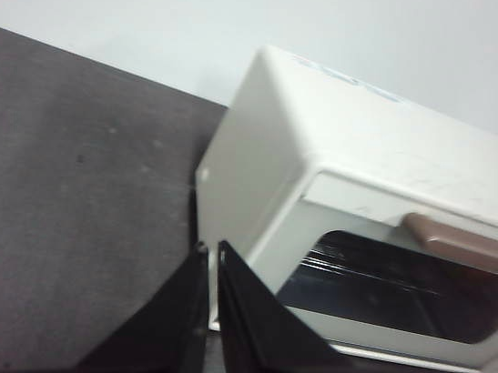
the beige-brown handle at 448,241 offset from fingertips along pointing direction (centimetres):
11.8
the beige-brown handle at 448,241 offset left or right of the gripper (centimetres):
right: 14.4
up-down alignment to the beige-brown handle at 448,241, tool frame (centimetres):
down: 7.0
